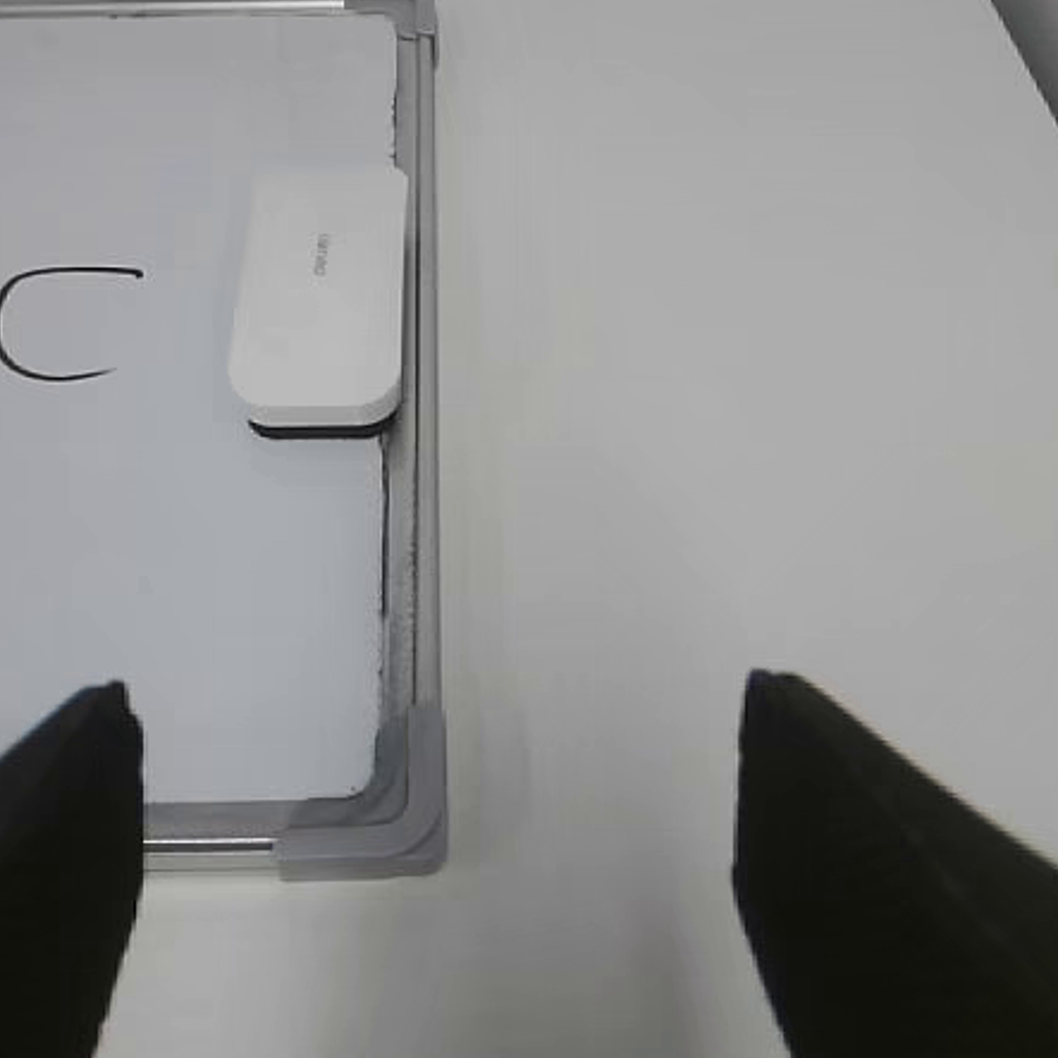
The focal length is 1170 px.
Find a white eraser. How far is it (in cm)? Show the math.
Location: (316, 354)
Edges: (239, 294), (402, 300)
Span in pixels = √((402 - 239)² + (300 - 294)²) = 163 px
Actual span ≈ 6.0 cm
Distance = focal length · actual span / span in pixels = 1170 · 6.0 / 163 = 43.1 cm
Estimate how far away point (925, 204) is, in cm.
50.7
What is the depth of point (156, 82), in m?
0.55
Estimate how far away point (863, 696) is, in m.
0.37
